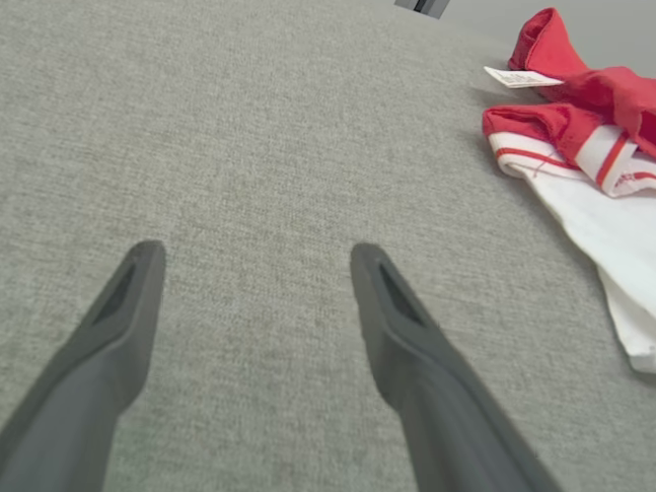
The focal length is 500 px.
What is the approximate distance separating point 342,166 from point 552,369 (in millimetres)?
98

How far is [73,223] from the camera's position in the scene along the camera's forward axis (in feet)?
0.439

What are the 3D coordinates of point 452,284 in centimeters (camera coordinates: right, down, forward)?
(4.1, 1.3, 17.1)

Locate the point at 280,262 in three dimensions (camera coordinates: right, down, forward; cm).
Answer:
(-1.5, 0.5, 15.1)

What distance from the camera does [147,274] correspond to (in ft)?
0.295

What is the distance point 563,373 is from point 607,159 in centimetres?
10.2

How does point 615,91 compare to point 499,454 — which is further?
point 615,91

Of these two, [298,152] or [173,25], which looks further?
[173,25]

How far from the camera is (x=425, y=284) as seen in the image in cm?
16.7

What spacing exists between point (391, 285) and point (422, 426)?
28 millimetres

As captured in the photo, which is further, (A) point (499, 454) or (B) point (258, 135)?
(B) point (258, 135)

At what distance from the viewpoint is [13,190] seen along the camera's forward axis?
13.3 centimetres

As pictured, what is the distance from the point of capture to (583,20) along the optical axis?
0.704m

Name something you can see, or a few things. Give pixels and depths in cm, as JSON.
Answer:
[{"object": "garment", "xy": [650, 137], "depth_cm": 22.6}]

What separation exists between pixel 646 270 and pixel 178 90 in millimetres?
189

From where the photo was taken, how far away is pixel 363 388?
0.136m

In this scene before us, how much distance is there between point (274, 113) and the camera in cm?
19.8

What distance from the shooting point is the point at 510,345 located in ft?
0.539
